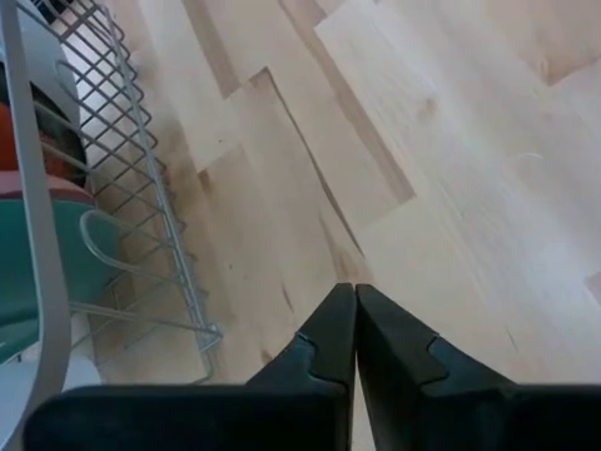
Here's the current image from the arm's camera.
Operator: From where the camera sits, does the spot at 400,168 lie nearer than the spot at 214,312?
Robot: Yep
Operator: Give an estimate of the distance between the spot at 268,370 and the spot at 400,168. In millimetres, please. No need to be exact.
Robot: 196mm
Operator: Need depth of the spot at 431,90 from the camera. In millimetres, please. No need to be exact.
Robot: 240mm
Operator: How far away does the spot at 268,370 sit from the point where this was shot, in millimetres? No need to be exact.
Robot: 61mm
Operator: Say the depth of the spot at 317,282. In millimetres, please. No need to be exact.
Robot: 248mm
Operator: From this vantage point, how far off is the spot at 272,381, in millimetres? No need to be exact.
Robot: 57mm
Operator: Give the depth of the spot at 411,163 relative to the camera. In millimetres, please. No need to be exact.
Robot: 236mm
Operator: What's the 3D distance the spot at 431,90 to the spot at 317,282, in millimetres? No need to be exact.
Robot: 134mm
